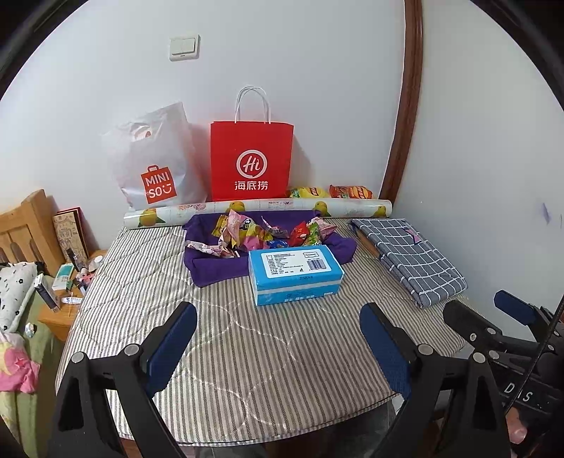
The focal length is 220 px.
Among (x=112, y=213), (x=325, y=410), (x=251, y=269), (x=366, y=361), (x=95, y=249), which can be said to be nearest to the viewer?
(x=325, y=410)

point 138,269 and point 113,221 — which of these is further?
point 113,221

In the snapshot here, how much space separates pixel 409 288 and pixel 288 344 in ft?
0.956

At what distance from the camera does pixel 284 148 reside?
22.19 inches

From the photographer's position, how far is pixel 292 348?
29.9cm

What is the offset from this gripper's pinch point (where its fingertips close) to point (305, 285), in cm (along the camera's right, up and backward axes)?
(4.7, -3.4, -23.3)

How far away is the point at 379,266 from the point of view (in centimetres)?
48.4

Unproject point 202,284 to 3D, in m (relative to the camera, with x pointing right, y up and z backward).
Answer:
(-0.141, -0.074, -0.384)

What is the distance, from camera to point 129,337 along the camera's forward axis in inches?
10.50

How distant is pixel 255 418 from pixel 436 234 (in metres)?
0.771

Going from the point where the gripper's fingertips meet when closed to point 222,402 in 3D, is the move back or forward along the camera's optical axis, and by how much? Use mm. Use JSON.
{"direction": "forward", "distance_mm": 86}

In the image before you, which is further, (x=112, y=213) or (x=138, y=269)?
(x=112, y=213)

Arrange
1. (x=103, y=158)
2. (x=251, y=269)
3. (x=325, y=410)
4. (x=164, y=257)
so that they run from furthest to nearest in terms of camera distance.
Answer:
(x=103, y=158)
(x=164, y=257)
(x=251, y=269)
(x=325, y=410)

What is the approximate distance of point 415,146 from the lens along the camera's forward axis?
65.4cm

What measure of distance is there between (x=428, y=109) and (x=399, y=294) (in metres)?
0.686

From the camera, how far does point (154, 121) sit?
0.390 m

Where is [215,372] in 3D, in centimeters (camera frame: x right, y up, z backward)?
(-8.6, -17.6, -25.3)

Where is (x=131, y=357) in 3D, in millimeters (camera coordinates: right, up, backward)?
(-56, -43, -61)

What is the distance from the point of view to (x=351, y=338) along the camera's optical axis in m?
0.318

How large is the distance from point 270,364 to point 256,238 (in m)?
0.264

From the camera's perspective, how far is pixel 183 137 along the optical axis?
1.557 feet

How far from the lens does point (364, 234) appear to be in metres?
0.569

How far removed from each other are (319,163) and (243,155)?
0.309m

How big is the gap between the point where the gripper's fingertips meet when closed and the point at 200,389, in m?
0.211

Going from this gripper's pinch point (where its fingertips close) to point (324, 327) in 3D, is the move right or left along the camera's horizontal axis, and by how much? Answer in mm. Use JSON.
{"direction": "right", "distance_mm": 77}

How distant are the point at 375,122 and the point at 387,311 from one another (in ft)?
2.250

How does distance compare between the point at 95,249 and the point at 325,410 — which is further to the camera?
the point at 95,249
